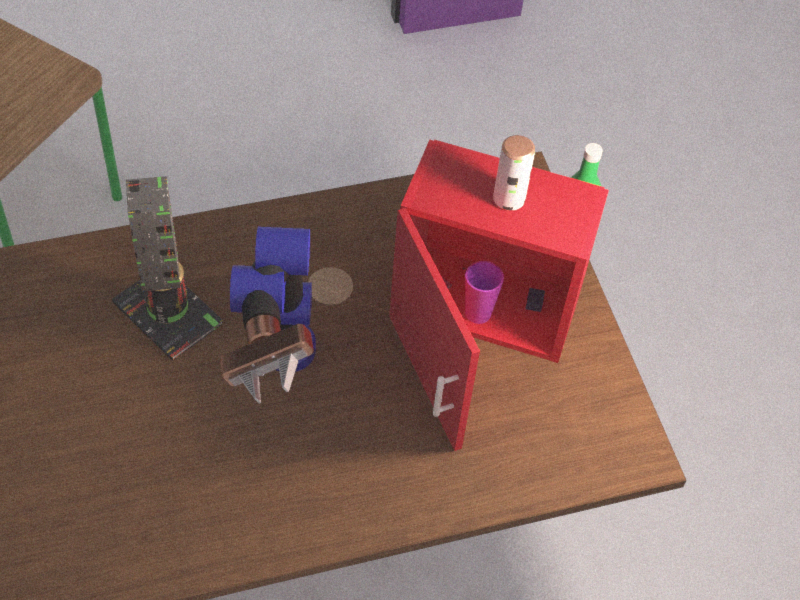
camera range to the box at pixel (153, 233) (m): 2.2
viewer distance to the cup at pixel (482, 290) (m): 2.3
depth at the coaster at pixel (331, 286) (m): 2.5
distance the can at pixel (513, 172) to the cup at pixel (482, 290) (m): 0.3
distance the coaster at pixel (331, 286) to the box at pixel (153, 233) (m): 0.4
viewer distance to the spot at pixel (698, 588) (m): 3.0
closest between the spot at pixel (539, 274) and the can at pixel (513, 172): can at pixel (513, 172)
front-most of the spot at pixel (658, 26), the spot at pixel (602, 264): spot at pixel (602, 264)
